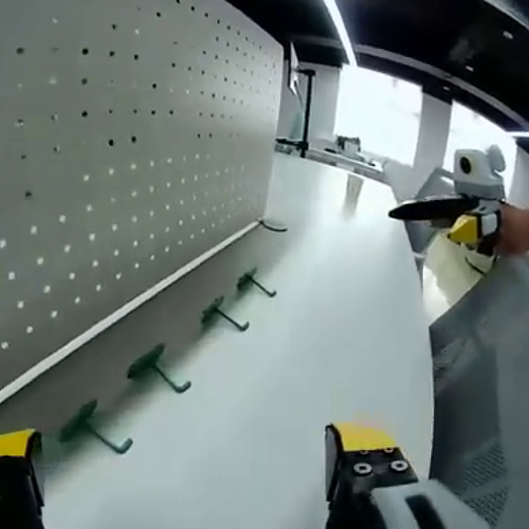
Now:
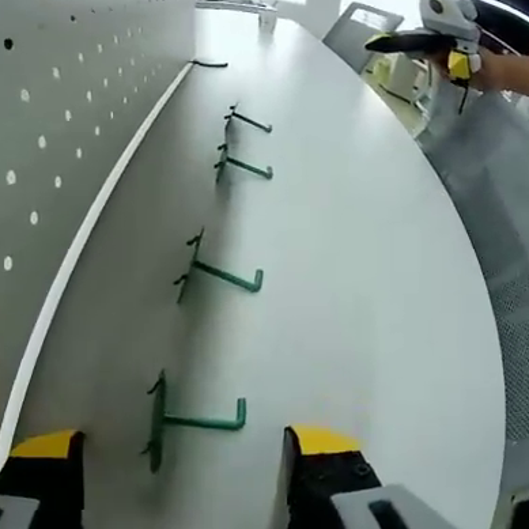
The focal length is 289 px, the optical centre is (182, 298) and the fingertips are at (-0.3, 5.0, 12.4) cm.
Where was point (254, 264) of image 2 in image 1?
[189, 378]
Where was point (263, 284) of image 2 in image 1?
[187, 390]
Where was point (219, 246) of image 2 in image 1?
[175, 360]
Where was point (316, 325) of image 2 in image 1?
[206, 427]
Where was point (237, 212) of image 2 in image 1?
[203, 345]
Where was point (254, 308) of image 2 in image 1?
[172, 400]
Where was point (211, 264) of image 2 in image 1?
[160, 366]
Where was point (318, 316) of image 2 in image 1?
[212, 423]
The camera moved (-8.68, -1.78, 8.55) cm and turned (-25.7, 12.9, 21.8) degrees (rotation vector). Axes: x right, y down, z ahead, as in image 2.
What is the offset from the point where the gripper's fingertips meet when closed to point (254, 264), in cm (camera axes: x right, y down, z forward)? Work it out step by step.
In image 1: (189, 378)
Lens distortion: small
With the camera's turn undone = (189, 378) rotated by (25.7, -12.9, -21.8) degrees = (129, 253)
Shift in x = 129 − 254 = -125 px
Pixels from centre = 129 − 182 = -53 px
Depth = (focal length × move right − pixels from centre × move ahead) ÷ shift = (289 × (-8.68) − (-53) × 8.55) ÷ (-125) = (-2508.52 − (-453.15)) ÷ (-125) = -2055.37 ÷ (-125) = 16.4 cm
Right of the camera ≈ 4.3 cm
Down from the camera ≈ -2.0 cm
Offset = (right, down, depth) − fingertips = (4.3, -2.0, 16.4) − (-0.3, 5.0, 12.4) = (4.6, -7.0, 4.0) cm
Between the fingers? no
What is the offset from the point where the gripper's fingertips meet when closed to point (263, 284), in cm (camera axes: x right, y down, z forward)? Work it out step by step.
In image 1: (187, 390)
Lens distortion: small
With the camera's turn undone = (187, 390) rotated by (25.7, -12.9, -21.8) degrees = (131, 264)
Shift in x = 131 − 263 = -132 px
Pixels from centre = 131 − 182 = -51 px
Depth = (focal length × move right − pixels from centre × move ahead) ÷ shift = (289 × (-8.68) − (-51) × 8.55) ÷ (-132) = (-2508.52 − (-436.05)) ÷ (-132) = -2072.47 ÷ (-132) = 15.7 cm
Right of the camera = (x − centre x) × depth ÷ focal length = (263 − 182) × 15.7 ÷ 289 = 4.4 cm
Down from the camera = (y − centre y) × depth ÷ focal length = (284 − 298) × 15.7 ÷ 289 = -0.8 cm
Offset = (right, down, depth) − fingertips = (4.4, -0.8, 15.7) − (-0.3, 5.0, 12.4) = (4.7, -5.8, 3.3) cm
Between the fingers? no
